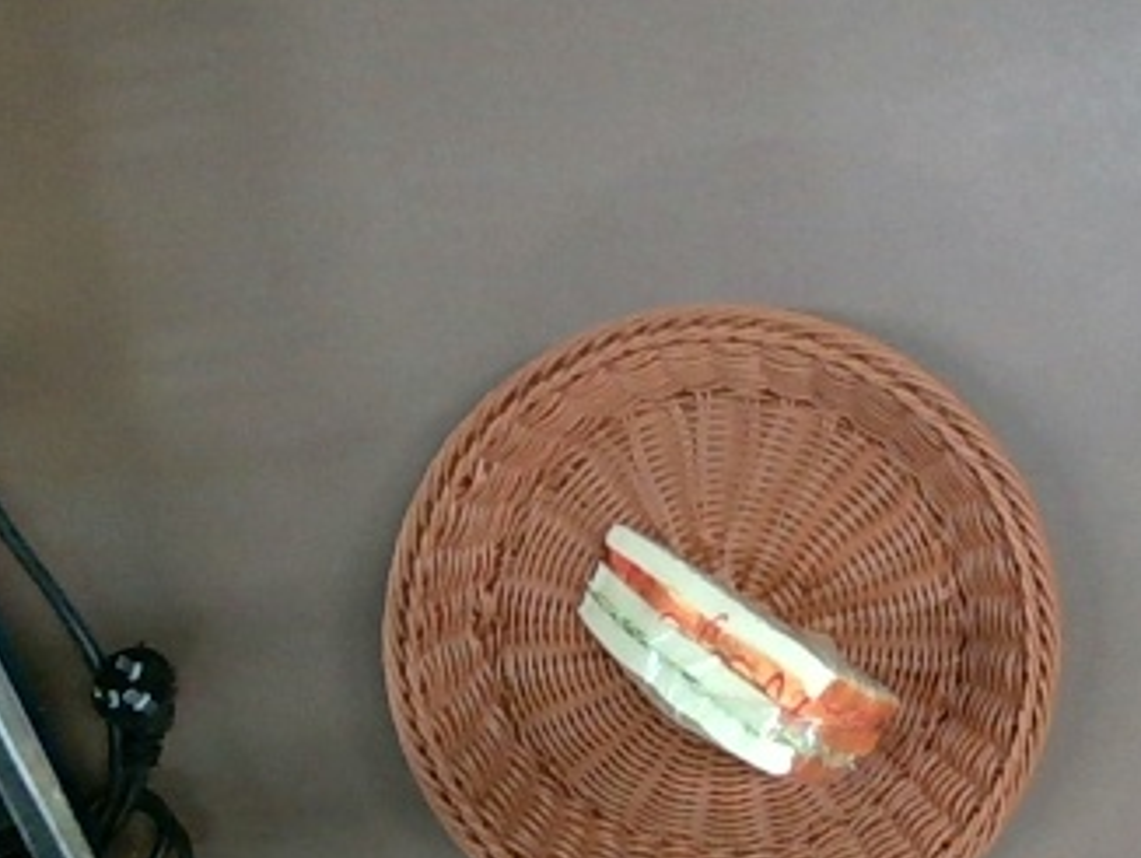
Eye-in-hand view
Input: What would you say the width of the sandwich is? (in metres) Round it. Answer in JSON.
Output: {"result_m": 0.05}
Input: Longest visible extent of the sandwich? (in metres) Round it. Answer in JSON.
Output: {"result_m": 0.14}
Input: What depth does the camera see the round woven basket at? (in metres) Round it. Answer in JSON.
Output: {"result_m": 0.62}
